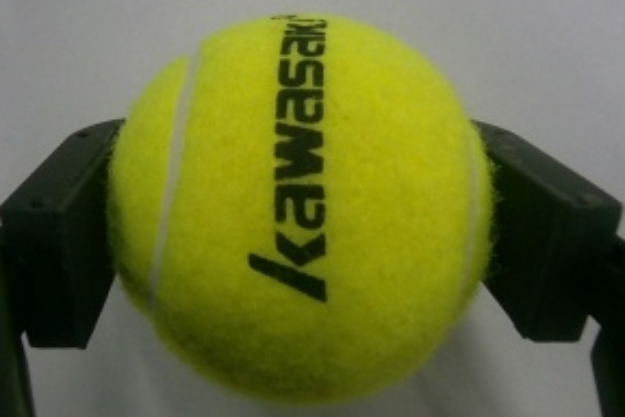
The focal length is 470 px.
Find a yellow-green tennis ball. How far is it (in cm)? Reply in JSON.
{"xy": [300, 205], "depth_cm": 6.3}
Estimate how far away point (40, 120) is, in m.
0.14
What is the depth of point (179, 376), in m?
0.11
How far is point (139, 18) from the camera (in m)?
0.15
